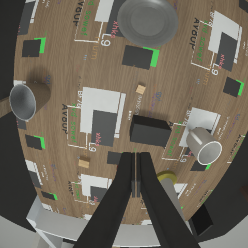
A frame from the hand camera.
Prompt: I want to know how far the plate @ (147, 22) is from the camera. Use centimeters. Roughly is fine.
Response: Estimated at 28 cm.

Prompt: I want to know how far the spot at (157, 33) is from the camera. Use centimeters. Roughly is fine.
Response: Estimated at 29 cm.

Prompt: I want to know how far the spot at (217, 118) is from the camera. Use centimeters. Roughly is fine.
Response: Estimated at 38 cm.

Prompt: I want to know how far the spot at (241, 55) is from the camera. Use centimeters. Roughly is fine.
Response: Estimated at 29 cm.

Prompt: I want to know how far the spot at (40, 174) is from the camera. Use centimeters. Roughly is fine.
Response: Estimated at 49 cm.

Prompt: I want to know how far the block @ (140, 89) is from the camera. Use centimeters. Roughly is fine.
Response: Estimated at 34 cm.

